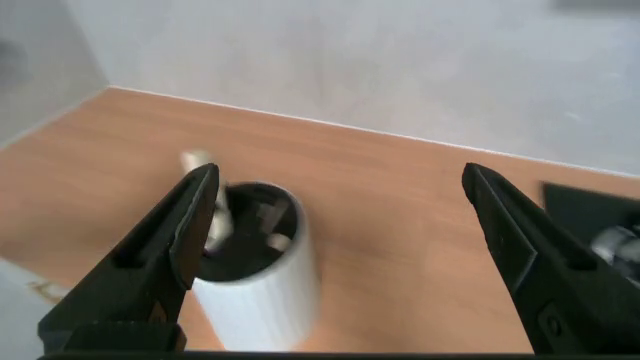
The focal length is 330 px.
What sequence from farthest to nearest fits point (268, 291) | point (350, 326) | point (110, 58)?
point (110, 58) → point (350, 326) → point (268, 291)

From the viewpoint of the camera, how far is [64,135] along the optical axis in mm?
976

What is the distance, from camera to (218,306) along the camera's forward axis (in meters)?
0.344

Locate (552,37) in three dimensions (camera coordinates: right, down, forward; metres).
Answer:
(0.395, -0.243, 0.550)

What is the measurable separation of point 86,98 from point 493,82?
115.4 cm

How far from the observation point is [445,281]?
0.541 meters

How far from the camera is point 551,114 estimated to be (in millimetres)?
627

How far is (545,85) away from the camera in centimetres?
59.9

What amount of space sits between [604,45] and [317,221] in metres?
0.572

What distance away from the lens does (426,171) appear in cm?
70.3

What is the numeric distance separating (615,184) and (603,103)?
0.569ft

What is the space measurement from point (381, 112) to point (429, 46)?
7.08 inches

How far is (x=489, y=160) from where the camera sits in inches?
28.15

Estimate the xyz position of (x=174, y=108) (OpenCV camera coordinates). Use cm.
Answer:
(-43.2, -21.5, 97.2)

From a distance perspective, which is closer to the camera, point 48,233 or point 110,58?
point 48,233

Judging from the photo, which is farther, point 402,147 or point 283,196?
point 402,147

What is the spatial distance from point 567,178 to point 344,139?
474mm

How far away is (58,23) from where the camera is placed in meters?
0.922

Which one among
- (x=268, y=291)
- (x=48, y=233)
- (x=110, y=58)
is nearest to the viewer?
(x=268, y=291)

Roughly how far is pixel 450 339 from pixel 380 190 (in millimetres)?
312

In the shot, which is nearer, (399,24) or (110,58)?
(399,24)

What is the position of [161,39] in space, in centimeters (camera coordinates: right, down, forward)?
(-43.1, -38.6, 88.7)

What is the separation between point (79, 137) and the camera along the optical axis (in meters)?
0.963
